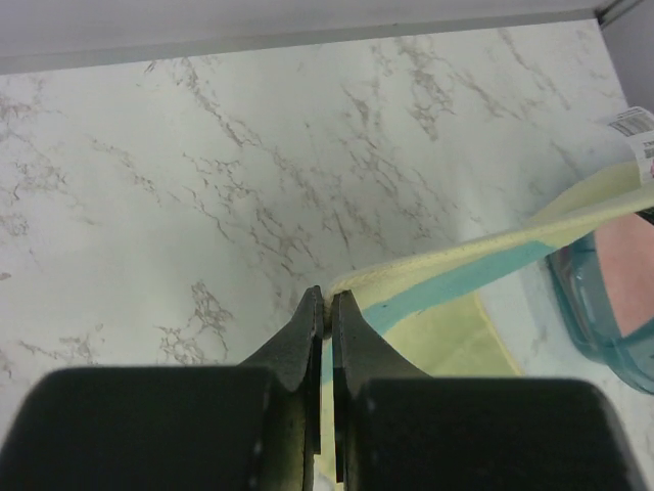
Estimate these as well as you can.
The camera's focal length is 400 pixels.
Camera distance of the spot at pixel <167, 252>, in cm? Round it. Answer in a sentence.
The camera sees the spot at pixel <167, 252> at a depth of 36 centimeters.
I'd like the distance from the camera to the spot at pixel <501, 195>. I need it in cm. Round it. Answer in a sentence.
Looking through the camera, the spot at pixel <501, 195> is about 50 centimeters away.
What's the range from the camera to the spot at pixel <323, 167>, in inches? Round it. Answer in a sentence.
The spot at pixel <323, 167> is at a depth of 17 inches.
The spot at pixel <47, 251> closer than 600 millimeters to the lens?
Yep
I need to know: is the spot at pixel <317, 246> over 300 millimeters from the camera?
Yep
